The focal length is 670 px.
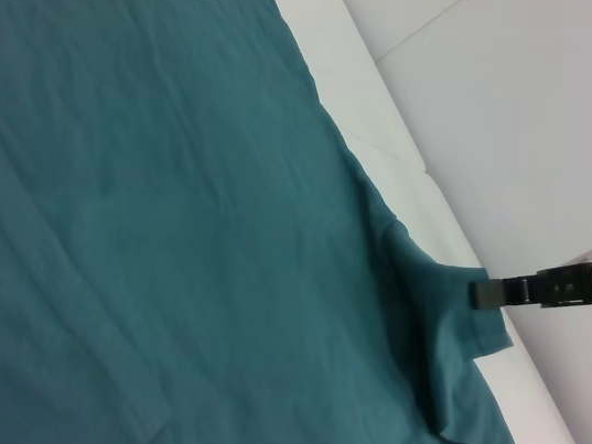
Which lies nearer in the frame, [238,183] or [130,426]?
[130,426]

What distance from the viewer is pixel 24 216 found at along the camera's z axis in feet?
0.870

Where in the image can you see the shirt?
(149, 231)

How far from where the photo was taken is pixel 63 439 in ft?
0.746

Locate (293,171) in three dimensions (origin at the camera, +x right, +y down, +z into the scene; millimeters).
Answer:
(-2, -39, 510)

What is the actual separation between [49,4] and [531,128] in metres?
0.622

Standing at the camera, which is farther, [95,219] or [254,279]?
[254,279]

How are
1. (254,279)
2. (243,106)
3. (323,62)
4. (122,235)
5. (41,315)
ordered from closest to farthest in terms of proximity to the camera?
(41,315) < (122,235) < (254,279) < (243,106) < (323,62)

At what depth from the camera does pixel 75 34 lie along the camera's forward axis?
36.7 centimetres

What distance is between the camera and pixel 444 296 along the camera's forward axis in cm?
50.3

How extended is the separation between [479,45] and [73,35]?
2.097 ft

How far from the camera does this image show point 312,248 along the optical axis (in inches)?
18.32

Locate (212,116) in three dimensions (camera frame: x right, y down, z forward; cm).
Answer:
(-5.6, -7.1, 44.8)

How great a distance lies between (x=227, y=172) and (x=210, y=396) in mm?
165

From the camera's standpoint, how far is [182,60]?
0.457 metres

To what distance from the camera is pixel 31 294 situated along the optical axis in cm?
24.8

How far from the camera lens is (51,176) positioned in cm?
29.0

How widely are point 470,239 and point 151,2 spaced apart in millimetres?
524
